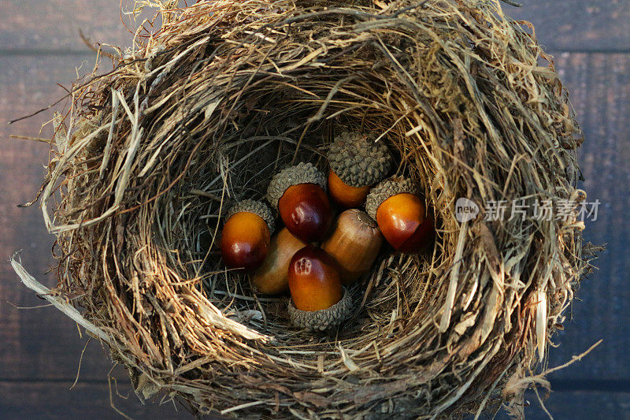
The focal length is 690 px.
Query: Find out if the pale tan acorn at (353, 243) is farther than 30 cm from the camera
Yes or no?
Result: no
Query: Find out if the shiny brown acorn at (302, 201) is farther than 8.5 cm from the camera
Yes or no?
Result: yes
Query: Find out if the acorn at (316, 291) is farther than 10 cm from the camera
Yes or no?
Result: yes
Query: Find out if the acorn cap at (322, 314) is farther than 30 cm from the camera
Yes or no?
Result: no
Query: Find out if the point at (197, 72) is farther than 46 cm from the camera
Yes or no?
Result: no
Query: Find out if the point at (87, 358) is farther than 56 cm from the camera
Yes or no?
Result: no
